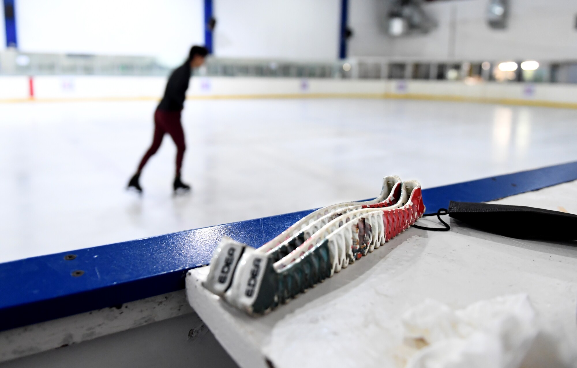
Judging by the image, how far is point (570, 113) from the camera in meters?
11.7

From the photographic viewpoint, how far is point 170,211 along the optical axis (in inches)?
134

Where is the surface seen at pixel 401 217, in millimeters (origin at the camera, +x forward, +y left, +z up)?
(1339, -317, -95)

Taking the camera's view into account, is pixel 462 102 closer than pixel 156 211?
No

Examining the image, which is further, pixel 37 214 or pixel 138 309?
pixel 37 214

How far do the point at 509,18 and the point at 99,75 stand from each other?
1287cm

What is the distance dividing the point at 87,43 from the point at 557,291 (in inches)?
570

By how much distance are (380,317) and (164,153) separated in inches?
203

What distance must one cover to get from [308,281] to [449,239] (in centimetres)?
54

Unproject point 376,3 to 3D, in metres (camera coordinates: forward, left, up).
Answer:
(19.45, -3.57, 7.37)

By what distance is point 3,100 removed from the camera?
38.9 feet

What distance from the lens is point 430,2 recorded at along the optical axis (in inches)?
715

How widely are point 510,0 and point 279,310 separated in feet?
56.6

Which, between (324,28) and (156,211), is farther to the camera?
(324,28)

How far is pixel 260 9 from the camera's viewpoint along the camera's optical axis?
53.9 ft

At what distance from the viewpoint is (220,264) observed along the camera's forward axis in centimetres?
95

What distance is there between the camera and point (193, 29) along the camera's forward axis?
49.8 feet

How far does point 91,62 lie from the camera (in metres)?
13.8

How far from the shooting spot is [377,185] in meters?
4.09

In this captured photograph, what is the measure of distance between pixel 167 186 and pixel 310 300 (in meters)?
3.38

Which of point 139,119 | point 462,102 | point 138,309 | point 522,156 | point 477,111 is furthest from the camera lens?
point 462,102

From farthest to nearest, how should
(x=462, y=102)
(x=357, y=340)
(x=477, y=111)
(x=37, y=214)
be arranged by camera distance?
(x=462, y=102)
(x=477, y=111)
(x=37, y=214)
(x=357, y=340)

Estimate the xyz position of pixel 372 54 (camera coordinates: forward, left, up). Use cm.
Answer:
(1947, -340, 530)
